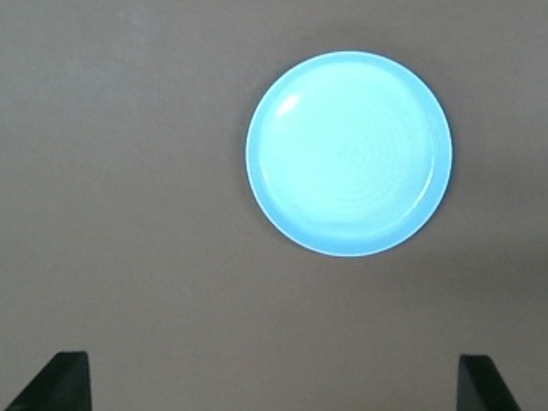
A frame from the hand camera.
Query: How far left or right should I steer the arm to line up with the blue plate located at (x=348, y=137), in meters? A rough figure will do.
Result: 0.04 right
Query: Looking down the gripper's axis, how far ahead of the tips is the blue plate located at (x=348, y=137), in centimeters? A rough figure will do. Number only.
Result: 42
